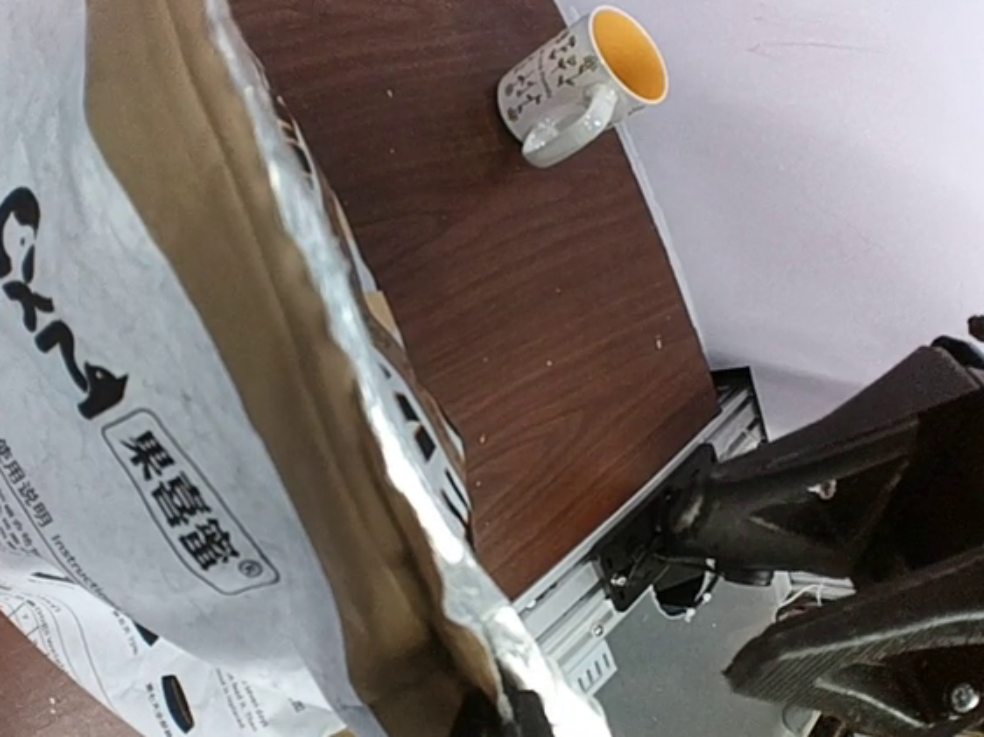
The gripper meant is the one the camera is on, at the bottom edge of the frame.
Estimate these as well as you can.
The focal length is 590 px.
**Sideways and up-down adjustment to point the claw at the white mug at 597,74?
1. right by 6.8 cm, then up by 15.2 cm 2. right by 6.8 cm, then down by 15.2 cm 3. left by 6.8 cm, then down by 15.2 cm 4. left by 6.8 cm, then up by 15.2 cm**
1

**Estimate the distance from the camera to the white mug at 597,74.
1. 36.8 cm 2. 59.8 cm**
1

